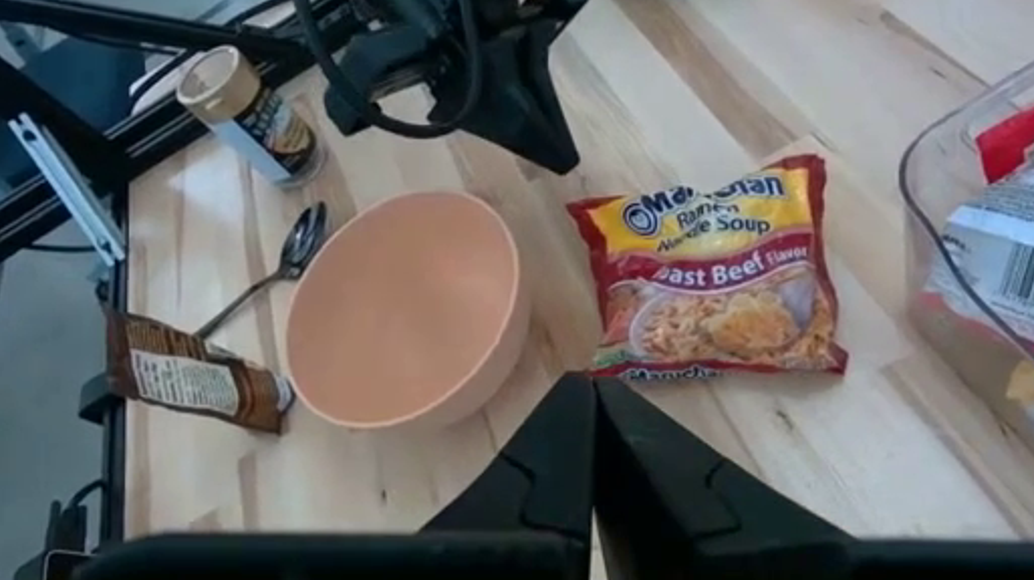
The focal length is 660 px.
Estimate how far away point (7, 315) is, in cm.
217.1
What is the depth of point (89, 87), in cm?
148.3
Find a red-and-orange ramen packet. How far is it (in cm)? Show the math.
Location: (714, 284)
Opposite edges: (598, 288), (822, 263)
Size in pixels = √((822 - 598)² + (288 - 263)²) = 225 px
True size ≈ 11.8 cm
Distance from the camera = focal length · true size / size in pixels = 660 · 11.8 / 225 = 34.6 cm
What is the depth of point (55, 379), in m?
1.91
